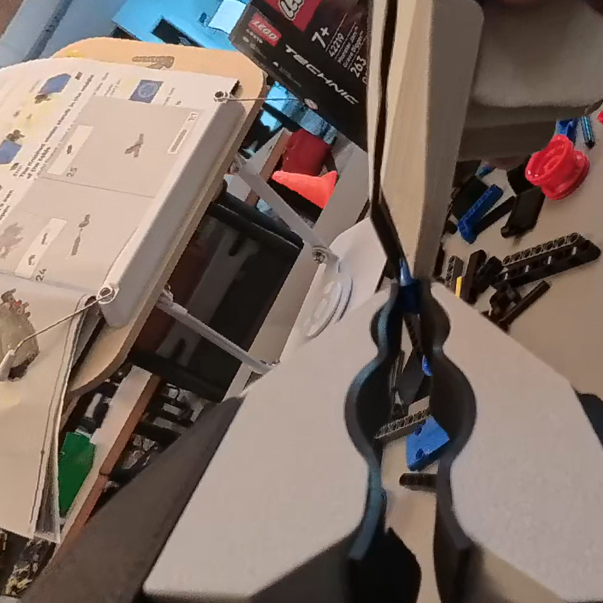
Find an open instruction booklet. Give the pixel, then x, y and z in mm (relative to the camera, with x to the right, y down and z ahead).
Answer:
[34, 175], at (-209, -98, 512)

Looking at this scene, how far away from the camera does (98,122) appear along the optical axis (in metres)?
0.52

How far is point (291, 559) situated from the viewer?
6.7cm

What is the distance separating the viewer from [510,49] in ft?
0.43

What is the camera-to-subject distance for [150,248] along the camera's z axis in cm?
43.0

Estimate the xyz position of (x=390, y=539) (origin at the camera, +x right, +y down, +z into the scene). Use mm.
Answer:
(46, 124, 270)

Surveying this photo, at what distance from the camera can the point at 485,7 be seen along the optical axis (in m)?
0.13

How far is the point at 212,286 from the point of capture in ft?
5.13

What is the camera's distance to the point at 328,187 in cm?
345.0

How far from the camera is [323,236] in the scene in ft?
2.30

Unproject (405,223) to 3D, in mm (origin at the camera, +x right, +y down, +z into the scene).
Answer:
(27, -19, 135)
